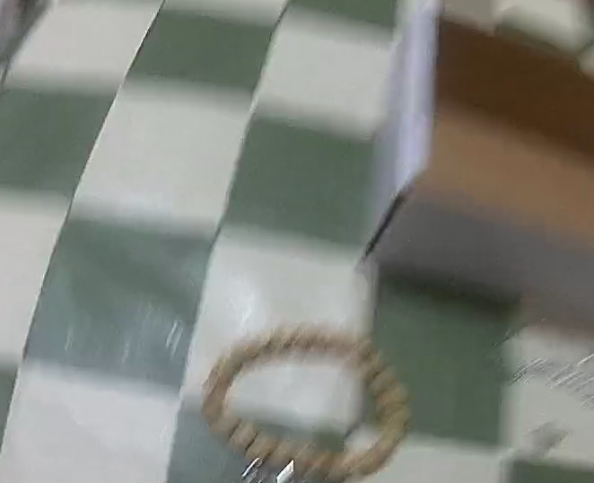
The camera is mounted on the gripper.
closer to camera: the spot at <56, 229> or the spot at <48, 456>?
spot at <48, 456>
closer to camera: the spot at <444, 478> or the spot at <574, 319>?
spot at <444, 478>
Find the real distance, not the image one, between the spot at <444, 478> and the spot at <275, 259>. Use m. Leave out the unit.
0.124
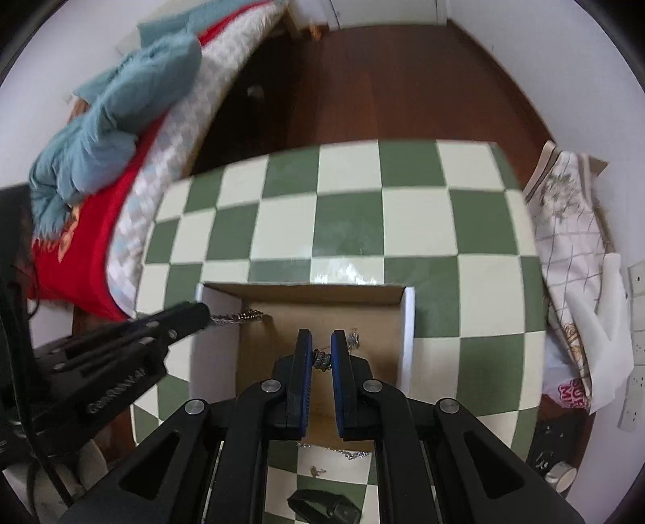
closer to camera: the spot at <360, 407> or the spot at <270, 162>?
spot at <360, 407>
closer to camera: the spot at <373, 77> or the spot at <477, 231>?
spot at <477, 231>
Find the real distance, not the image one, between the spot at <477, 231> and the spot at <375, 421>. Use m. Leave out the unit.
0.234
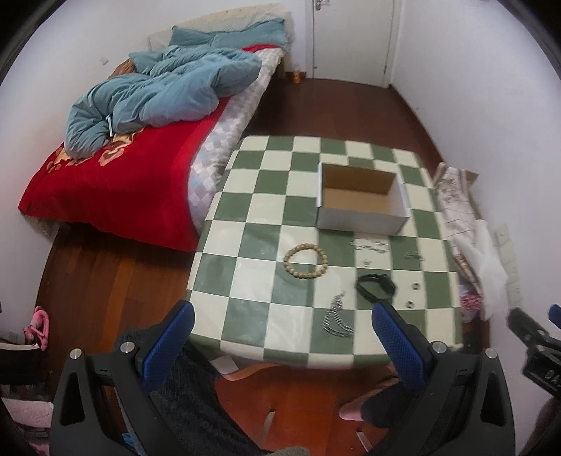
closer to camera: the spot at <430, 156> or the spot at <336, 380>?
spot at <336, 380>
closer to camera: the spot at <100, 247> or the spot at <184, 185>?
spot at <184, 185>
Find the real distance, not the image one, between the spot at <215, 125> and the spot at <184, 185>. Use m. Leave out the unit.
0.266
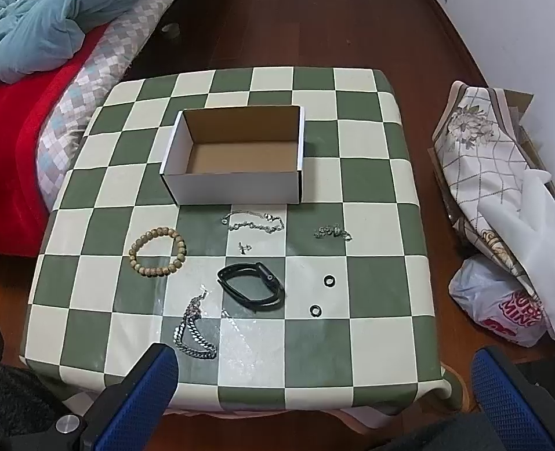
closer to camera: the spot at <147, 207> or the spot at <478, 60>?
spot at <147, 207>
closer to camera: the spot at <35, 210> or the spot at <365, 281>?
spot at <365, 281>
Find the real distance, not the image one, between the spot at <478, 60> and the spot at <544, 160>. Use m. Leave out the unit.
0.635
